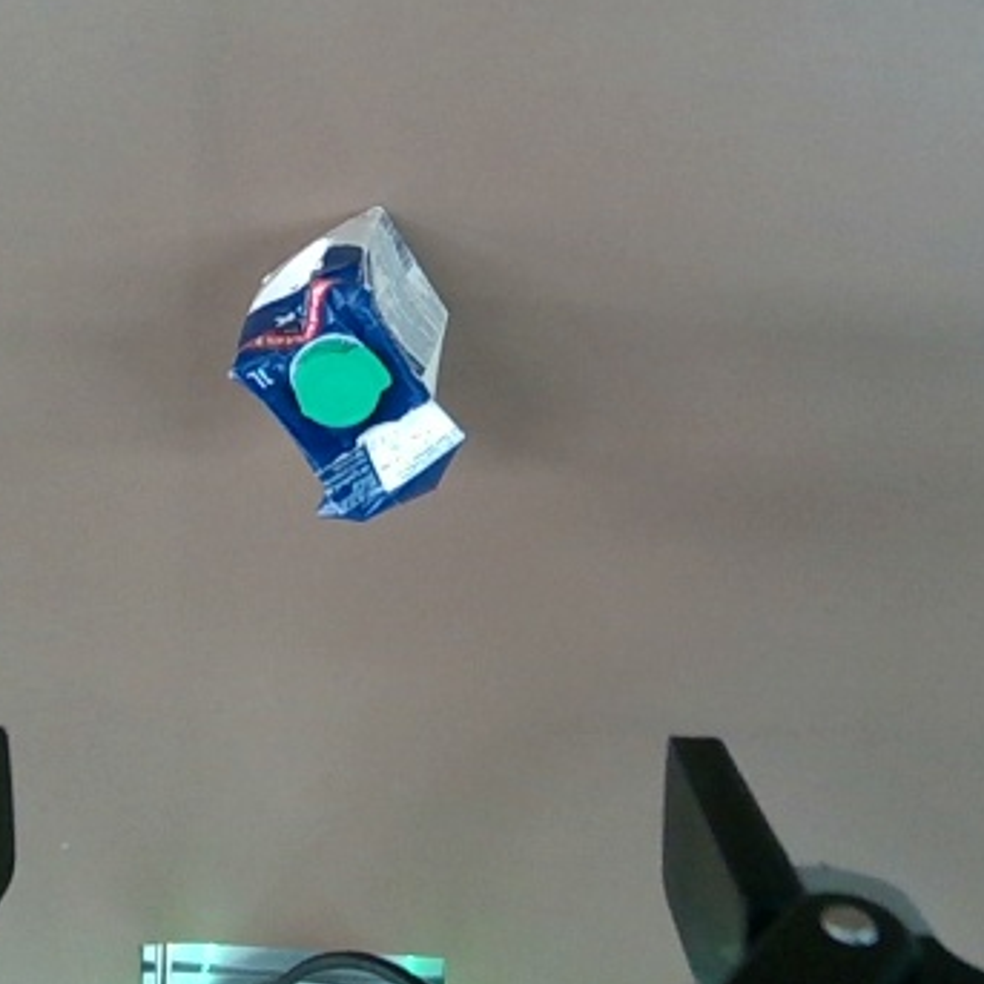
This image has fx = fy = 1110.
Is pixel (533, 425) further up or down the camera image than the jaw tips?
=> Pixel (533, 425) is further up in the camera image.
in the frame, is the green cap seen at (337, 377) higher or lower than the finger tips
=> The green cap seen at (337, 377) is higher in the frame.
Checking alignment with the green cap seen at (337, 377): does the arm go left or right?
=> I'd say left.
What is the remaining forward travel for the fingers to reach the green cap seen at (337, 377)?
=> The green cap seen at (337, 377) is 23.3 centimetres ahead.
